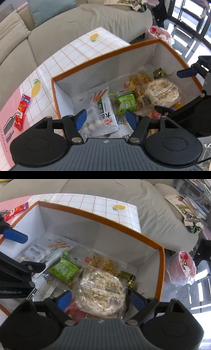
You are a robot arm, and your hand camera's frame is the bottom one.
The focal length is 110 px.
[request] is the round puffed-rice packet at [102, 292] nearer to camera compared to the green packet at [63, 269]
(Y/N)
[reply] Y.
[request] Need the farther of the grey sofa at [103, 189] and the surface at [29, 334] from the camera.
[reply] The grey sofa at [103, 189].
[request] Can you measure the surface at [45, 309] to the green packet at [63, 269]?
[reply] 127 mm.
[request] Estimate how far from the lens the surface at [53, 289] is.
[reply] 186 mm.
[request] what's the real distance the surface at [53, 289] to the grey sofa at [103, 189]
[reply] 505 mm.
